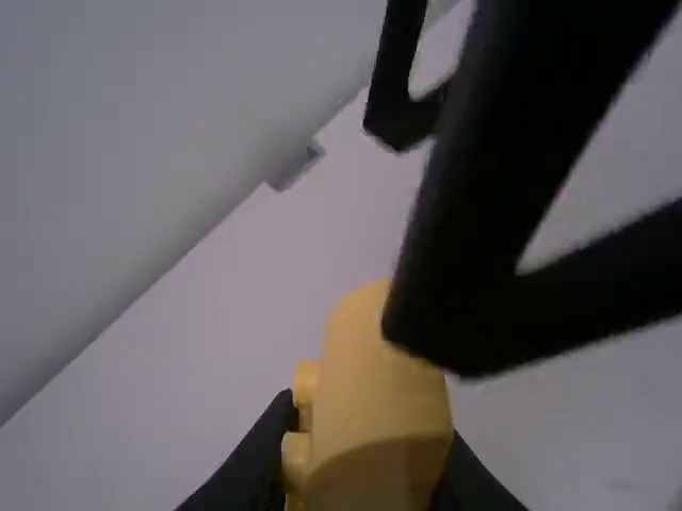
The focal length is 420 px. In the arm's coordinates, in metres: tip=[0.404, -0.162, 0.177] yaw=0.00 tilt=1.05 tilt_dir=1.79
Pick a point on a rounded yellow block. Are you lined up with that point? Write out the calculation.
Rounded yellow block: pixel (383, 409)
Spot straight below the gripper: (352, 410)
Gap right in the image ≈ 0.019 m
Gap up in the image ≈ -0.008 m
Image right, in the arm's axes = (cos(yaw), sin(yaw)) = (cos(0.00), sin(0.00)) = (1.000, 0.000)
Image up, in the arm's axes = (-sin(yaw), cos(yaw)) = (0.000, 1.000)
Move = gap right · image right + gap up · image up = 0.019 · (1.000, 0.000) + (-0.008) · (0.000, 1.000) = (0.019, -0.008) m
Goal = tip + move = (0.404, -0.162) + (0.019, -0.008) = (0.423, -0.170) m
Distance to move = √(0.019² + (-0.008)²) = 0.021 m
Lined up (within 0.02 m)? 0.021 ≥ 0.02, so no
